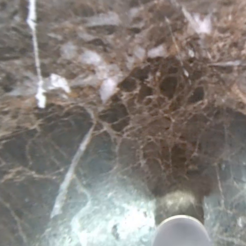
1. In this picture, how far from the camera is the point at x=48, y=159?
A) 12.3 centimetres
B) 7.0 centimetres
A)
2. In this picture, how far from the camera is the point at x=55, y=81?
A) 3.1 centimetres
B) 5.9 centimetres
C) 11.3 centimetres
C)
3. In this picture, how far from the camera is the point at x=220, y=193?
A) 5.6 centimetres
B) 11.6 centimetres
B)
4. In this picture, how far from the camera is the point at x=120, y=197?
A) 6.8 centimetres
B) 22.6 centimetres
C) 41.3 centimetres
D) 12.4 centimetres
D)
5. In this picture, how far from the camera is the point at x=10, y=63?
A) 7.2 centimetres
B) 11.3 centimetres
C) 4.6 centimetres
B)
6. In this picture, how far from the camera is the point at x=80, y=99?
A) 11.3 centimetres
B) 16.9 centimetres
A)
